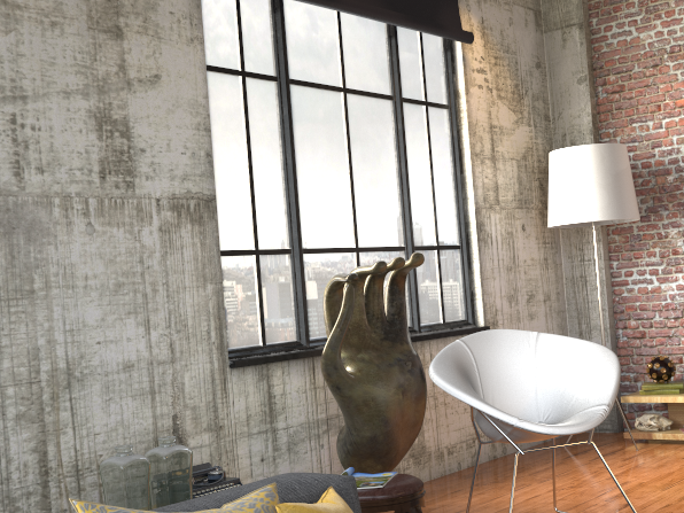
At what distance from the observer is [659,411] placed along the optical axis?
313 inches

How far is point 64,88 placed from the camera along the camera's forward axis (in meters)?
4.92

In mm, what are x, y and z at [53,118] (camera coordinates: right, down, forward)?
(-1344, -642, 4859)

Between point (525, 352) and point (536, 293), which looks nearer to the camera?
point (525, 352)

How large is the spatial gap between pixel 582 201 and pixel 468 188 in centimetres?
83

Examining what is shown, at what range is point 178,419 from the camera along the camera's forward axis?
207 inches

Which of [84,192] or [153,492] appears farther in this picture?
[84,192]

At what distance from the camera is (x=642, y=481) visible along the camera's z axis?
6.11 m

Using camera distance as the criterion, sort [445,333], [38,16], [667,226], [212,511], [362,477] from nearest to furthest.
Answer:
[212,511], [362,477], [38,16], [445,333], [667,226]

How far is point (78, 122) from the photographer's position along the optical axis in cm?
496

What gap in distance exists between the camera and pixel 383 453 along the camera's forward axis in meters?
5.56

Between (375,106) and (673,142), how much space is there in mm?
2559

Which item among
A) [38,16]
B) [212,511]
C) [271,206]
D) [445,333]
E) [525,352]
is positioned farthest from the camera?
[445,333]

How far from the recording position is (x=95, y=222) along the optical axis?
498 cm

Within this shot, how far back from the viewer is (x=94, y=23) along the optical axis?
16.7 feet

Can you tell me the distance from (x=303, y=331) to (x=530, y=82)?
3.34 m

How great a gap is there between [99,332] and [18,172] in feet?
2.74

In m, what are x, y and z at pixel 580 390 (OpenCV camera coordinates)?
(1.23, 0.69, 5.18)

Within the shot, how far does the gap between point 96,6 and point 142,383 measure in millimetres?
1871

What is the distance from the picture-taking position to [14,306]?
4.62 meters

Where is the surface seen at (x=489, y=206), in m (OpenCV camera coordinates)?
(1.11, -0.38, 7.61)

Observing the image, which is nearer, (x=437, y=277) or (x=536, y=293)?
(x=437, y=277)

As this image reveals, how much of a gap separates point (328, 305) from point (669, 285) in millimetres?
3467
